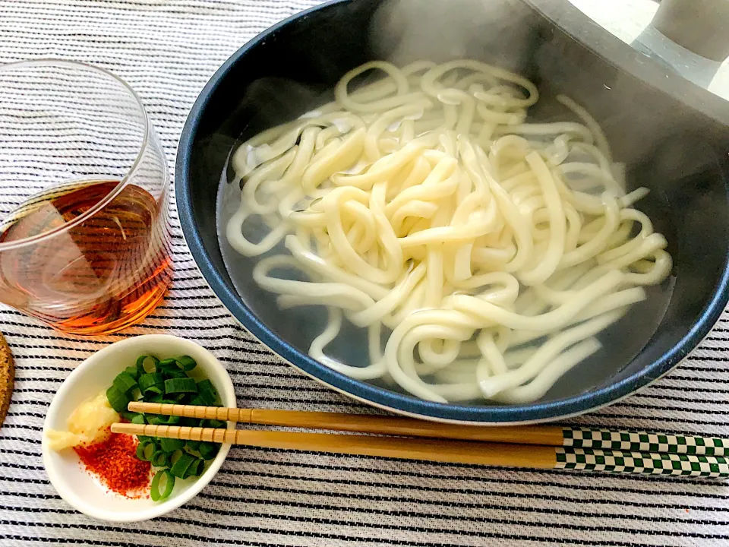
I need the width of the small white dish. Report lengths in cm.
7.3 centimetres
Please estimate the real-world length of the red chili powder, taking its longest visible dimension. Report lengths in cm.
3.1 centimetres
